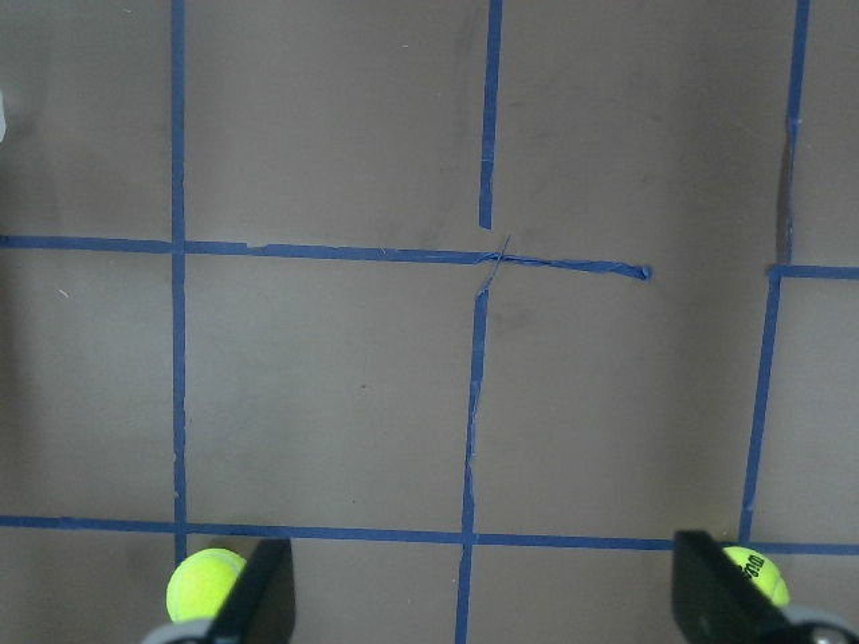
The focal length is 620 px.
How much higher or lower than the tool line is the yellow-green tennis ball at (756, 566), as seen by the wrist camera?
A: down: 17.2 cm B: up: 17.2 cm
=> A
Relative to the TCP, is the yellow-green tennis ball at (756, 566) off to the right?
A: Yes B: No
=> A
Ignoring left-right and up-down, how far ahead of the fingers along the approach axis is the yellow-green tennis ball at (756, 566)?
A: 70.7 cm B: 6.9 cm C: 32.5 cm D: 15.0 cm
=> C
